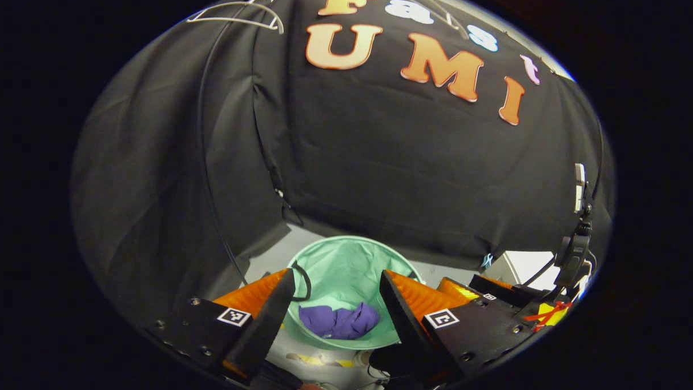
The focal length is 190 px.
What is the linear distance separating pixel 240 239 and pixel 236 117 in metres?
0.69

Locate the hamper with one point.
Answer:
(341, 262)

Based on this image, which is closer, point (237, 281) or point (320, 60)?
point (320, 60)

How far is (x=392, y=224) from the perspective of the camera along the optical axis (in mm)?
950

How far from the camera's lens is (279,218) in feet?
3.62

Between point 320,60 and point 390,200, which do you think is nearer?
point 320,60

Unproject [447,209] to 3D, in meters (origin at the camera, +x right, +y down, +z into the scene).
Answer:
(0.520, 0.086, 0.837)

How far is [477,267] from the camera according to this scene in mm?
901

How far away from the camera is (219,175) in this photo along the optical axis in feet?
2.14

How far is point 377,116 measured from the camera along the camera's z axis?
2.195 feet

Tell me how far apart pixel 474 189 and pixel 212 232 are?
1.25m

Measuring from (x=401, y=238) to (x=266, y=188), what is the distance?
32.81 inches

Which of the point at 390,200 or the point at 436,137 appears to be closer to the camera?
the point at 436,137

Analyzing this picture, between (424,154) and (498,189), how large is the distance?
45.7cm

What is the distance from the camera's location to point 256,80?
636 millimetres

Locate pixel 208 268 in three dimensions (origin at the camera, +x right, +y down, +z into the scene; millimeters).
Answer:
(-624, 377, 588)

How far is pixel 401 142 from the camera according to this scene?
0.71m

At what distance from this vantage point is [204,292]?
0.53 m
